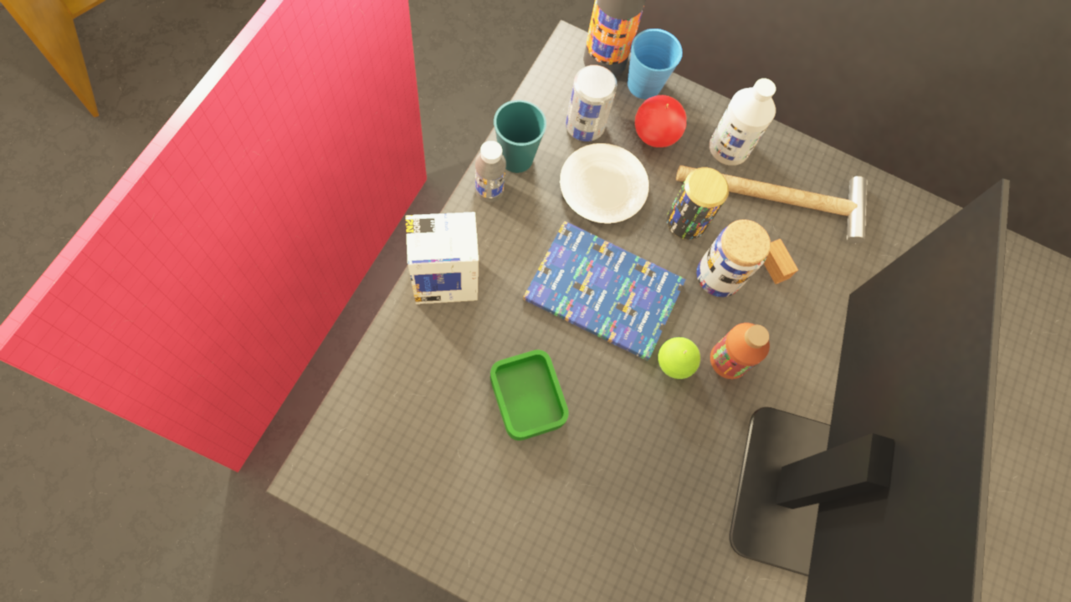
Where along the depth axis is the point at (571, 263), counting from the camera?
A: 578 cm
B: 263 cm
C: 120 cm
C
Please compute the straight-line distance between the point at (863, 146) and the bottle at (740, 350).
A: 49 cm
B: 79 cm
B
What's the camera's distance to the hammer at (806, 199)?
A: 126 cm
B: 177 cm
A
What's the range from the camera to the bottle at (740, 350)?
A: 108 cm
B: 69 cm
A
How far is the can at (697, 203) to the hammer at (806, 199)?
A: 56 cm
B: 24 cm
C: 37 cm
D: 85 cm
B
